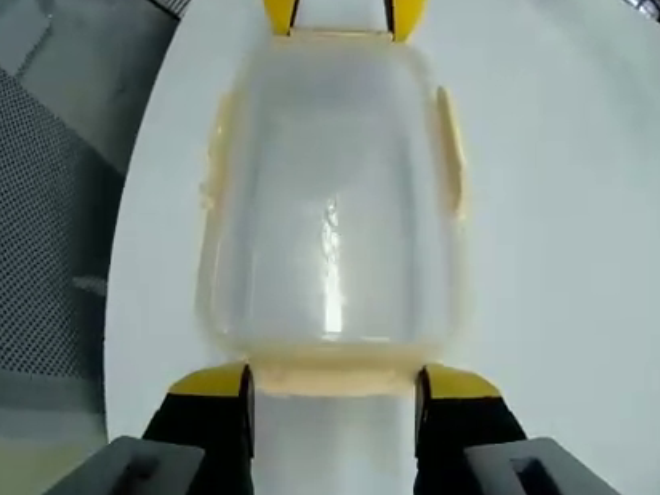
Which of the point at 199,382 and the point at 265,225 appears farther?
the point at 265,225

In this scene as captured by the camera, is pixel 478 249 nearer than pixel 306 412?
No

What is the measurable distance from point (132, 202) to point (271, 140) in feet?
0.37

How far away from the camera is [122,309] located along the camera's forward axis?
0.19 metres

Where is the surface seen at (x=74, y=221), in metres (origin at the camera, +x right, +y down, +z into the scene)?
(-0.194, -0.015, 0.204)

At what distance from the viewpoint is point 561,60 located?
292 millimetres

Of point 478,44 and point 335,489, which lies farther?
point 478,44

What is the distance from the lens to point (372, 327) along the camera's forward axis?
190 millimetres

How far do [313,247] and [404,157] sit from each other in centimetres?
8.5

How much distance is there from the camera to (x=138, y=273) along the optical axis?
0.656ft

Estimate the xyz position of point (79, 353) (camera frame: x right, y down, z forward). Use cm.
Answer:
(-17.4, 7.9, 18.2)

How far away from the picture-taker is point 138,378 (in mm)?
180

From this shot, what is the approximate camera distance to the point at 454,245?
0.694 ft

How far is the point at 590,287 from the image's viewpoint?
0.21 m

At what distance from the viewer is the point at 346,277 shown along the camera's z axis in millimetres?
194

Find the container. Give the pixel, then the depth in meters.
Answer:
[332,213], 0.202 meters

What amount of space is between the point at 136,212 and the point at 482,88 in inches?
12.02

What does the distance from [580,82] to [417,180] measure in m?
0.29
